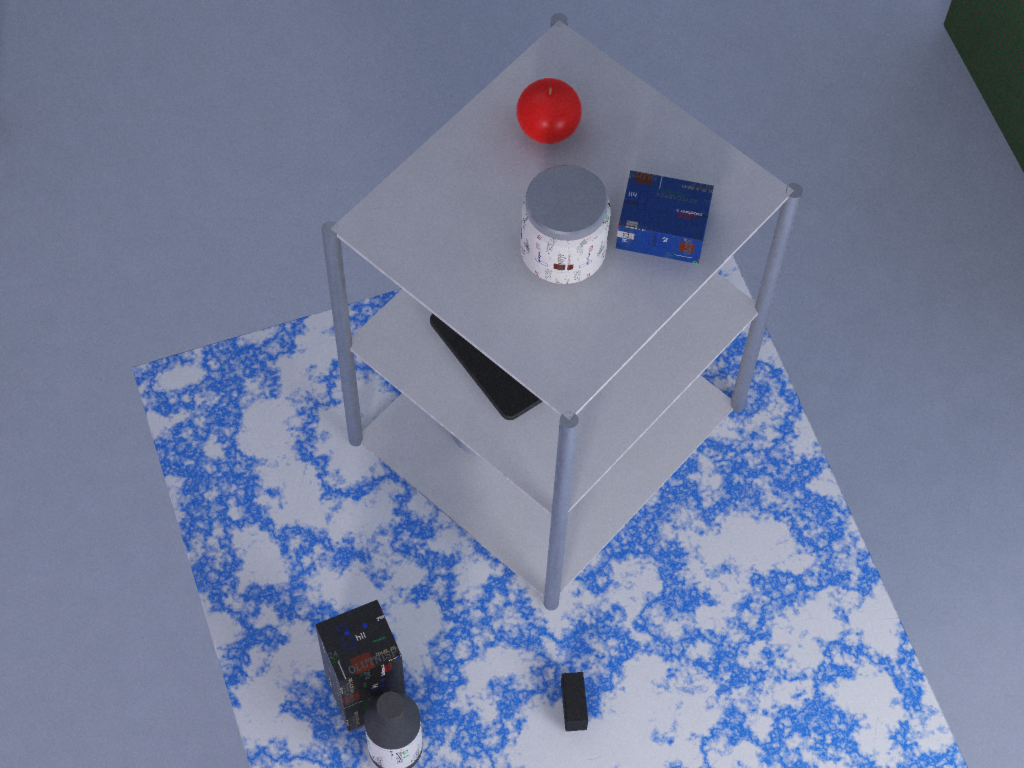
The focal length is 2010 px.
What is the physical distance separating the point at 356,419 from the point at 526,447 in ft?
0.962

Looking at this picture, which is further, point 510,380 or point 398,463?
point 398,463

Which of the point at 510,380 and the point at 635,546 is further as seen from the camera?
the point at 635,546

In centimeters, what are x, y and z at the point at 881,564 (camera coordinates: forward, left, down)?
(308.5, -56.7, 27.7)

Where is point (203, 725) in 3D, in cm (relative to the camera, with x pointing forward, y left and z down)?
(295.2, 45.3, 50.1)

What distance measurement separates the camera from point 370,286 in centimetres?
329.0

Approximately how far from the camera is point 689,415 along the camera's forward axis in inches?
98.27

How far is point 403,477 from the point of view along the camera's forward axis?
2451 millimetres

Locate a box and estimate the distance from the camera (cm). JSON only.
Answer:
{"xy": [664, 217], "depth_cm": 199.3}

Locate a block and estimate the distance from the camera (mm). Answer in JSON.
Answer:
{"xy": [574, 701], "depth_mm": 2297}

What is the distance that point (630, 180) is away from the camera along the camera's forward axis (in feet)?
6.600

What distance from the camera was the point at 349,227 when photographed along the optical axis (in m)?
2.034

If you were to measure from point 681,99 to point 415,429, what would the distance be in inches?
47.25

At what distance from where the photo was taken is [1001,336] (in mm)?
3268

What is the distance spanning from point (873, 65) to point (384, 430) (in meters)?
1.431

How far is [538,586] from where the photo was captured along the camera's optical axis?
2.391 metres

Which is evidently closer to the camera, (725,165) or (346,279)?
(725,165)

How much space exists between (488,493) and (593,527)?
134 millimetres

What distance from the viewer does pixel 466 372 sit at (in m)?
2.240
